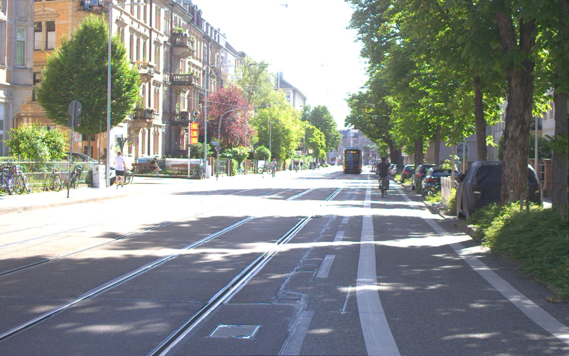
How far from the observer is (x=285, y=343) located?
825 cm

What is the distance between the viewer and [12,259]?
14.1 m

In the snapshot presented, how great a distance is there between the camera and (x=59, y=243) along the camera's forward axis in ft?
55.2

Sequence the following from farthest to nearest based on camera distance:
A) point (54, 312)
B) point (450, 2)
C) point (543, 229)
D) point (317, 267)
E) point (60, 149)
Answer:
point (60, 149) > point (450, 2) > point (543, 229) > point (317, 267) > point (54, 312)

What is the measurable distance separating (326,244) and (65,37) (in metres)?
58.5

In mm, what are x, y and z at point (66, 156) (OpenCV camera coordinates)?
(-8819, -730, 41524)

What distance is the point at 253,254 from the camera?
15452 millimetres

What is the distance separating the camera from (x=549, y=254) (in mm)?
14087

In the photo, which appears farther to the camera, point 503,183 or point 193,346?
point 503,183

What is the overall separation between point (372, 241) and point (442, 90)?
2568 centimetres

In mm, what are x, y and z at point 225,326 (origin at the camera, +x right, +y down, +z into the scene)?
(-505, 1339, 9024)

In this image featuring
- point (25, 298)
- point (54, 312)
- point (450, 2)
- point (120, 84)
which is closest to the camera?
point (54, 312)

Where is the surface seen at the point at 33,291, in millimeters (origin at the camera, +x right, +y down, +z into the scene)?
(-2715, 1268, 11054)

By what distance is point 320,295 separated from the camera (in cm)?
1112

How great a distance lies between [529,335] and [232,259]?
655 cm

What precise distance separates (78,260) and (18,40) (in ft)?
133

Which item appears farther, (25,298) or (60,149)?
(60,149)

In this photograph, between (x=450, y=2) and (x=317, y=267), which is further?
(x=450, y=2)

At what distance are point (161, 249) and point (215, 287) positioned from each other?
4.57 metres

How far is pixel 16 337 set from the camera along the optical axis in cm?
836

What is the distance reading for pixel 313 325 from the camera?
9190 millimetres

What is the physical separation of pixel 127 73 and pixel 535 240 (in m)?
44.2

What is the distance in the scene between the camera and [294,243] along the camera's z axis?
57.6 feet
